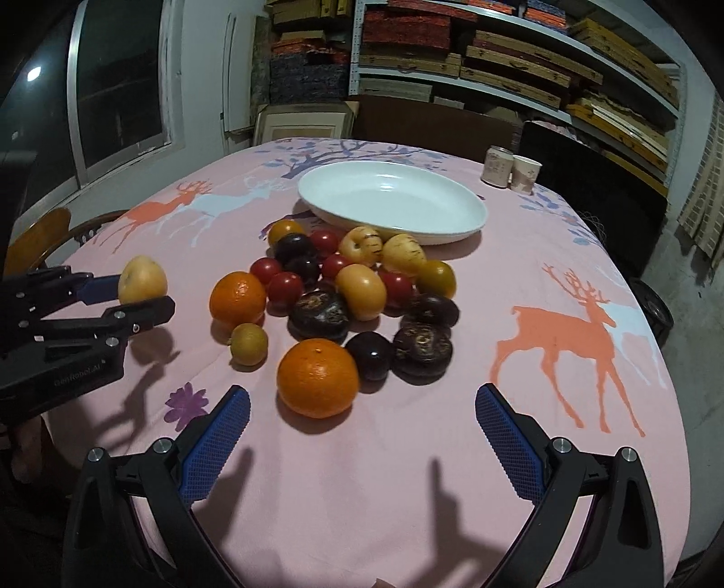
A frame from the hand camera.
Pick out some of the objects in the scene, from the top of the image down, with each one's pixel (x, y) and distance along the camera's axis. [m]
tin can: [499, 161], 0.492 m
paper cup: [526, 171], 0.486 m
white oval plate: [392, 198], 0.384 m
orange fruit: [281, 228], 0.256 m
red cherry tomato: [326, 242], 0.262 m
red cherry tomato: [335, 263], 0.229 m
red cherry tomato: [264, 268], 0.223 m
red cherry tomato: [399, 288], 0.216 m
red cherry tomato: [284, 289], 0.207 m
orange fruit: [239, 297], 0.180 m
dark wrinkled mangosteen: [430, 309], 0.191 m
dark wrinkled mangosteen: [318, 313], 0.191 m
dark wrinkled mangosteen: [422, 350], 0.175 m
dark wrinkled mangosteen: [373, 354], 0.165 m
orange fruit: [317, 378], 0.137 m

